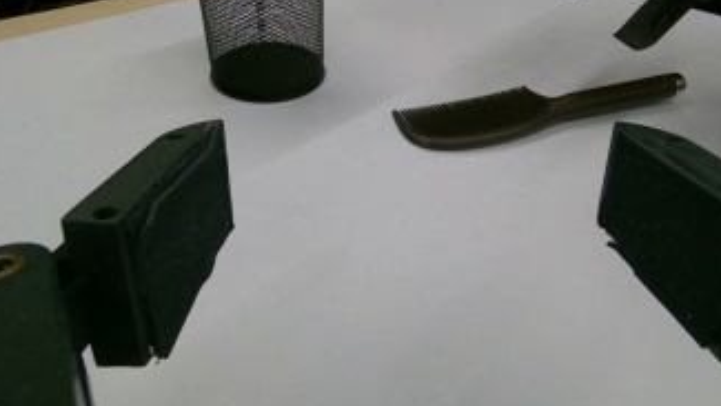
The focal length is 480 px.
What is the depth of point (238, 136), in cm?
30.0
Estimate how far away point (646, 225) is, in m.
0.089
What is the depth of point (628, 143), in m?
0.092
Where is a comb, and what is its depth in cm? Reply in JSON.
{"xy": [493, 114], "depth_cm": 32.8}
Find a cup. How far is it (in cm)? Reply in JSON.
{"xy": [258, 5], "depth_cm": 29.0}
